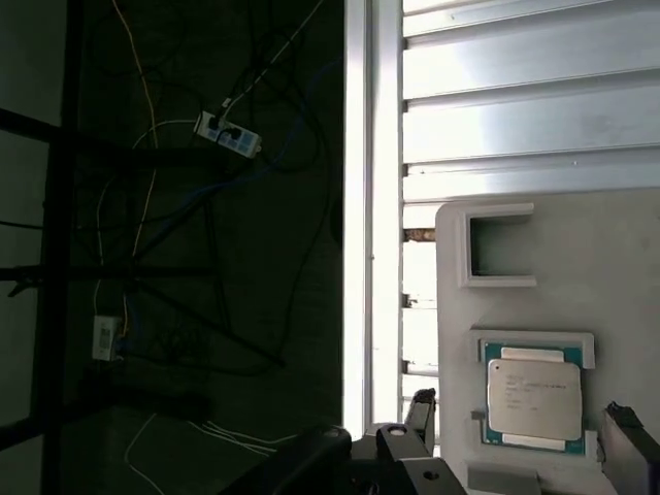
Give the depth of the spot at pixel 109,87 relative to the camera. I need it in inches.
49.7
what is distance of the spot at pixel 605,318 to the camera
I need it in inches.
6.4
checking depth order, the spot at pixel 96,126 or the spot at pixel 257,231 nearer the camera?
spot at pixel 257,231
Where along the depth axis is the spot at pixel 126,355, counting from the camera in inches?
48.3
